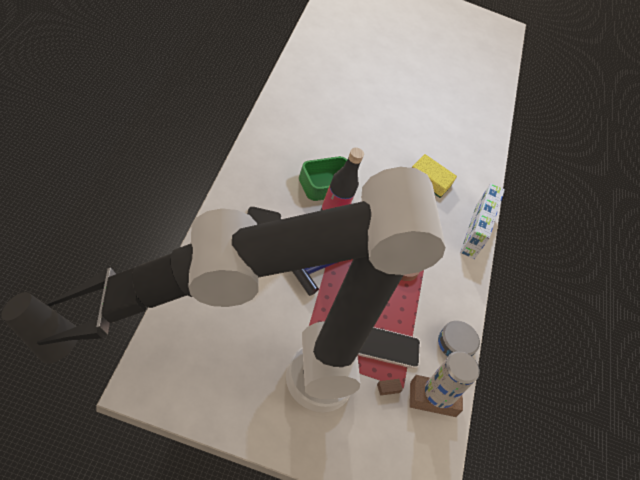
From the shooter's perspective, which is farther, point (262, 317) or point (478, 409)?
point (478, 409)

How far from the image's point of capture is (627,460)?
2.225 meters

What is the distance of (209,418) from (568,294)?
1724 mm

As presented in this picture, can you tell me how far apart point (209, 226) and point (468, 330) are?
0.703m

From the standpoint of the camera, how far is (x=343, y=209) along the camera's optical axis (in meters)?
0.978

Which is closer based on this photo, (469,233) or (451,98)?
(469,233)

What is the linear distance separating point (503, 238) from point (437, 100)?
867 mm

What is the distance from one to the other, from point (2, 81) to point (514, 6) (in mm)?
2570

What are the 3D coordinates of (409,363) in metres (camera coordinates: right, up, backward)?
(0.186, -0.257, -1.447)

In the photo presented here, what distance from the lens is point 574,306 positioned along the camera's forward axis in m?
2.557

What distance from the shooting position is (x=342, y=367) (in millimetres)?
1253

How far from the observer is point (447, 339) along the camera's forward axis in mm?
1473

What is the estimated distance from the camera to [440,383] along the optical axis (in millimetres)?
1319

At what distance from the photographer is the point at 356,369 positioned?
4.194ft

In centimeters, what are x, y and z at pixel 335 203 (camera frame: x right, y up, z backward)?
(3.4, 8.1, -154.8)

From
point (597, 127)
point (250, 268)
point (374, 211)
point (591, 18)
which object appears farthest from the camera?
point (591, 18)

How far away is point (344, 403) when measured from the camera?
135.9cm
